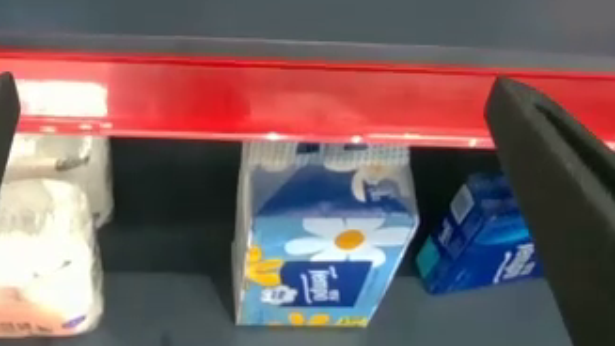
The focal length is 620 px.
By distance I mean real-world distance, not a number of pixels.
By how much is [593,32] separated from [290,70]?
0.511 feet

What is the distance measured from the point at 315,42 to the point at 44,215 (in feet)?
1.067

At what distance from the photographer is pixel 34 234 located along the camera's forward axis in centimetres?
48.6

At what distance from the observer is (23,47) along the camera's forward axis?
26.0 cm

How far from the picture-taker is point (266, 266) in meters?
0.533

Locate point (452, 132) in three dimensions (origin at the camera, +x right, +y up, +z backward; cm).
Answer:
(6.4, 1.9, -29.6)

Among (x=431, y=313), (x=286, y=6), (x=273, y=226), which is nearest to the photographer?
(x=286, y=6)

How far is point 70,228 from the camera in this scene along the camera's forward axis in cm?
49.4

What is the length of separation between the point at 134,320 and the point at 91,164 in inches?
6.42

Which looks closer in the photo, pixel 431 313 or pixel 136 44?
pixel 136 44

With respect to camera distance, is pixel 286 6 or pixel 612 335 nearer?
pixel 612 335

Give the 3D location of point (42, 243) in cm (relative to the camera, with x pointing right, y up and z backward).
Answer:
(-21.6, -5.9, -48.5)

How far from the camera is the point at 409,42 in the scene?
29.5cm

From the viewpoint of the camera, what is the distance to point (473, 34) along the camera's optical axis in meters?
0.308

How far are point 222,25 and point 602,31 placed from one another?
0.187 meters

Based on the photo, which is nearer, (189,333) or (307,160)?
(307,160)

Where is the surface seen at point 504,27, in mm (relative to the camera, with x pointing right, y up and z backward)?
(94, 72, -315)

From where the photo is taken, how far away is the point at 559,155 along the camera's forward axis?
10.9 cm

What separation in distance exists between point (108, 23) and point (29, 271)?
300 mm

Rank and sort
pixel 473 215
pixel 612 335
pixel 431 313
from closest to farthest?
pixel 612 335, pixel 473 215, pixel 431 313

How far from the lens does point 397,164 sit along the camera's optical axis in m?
0.523

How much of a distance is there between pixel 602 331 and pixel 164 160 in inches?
26.32

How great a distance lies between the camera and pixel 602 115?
1.023 ft
